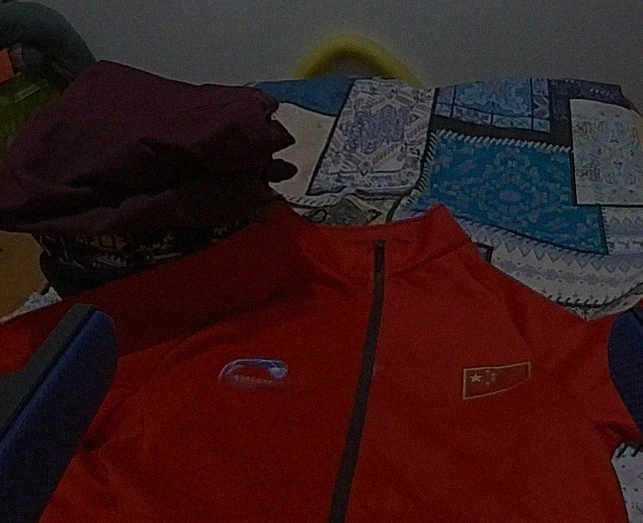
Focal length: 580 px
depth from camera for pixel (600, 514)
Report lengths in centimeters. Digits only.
28.1

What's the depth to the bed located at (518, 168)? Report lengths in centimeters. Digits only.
78.5

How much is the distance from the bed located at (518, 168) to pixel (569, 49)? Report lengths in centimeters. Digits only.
89.2

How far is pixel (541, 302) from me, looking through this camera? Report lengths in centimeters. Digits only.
51.2

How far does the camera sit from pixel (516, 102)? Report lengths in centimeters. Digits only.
86.7

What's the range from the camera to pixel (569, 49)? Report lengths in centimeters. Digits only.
143.6

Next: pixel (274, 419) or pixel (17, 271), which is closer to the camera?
pixel (274, 419)

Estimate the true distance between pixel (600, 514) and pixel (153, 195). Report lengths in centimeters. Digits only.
39.2

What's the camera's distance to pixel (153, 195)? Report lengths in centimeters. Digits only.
45.5

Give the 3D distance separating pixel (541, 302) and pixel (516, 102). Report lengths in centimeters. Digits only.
47.2

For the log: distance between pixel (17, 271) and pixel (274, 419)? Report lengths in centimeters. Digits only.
63.5

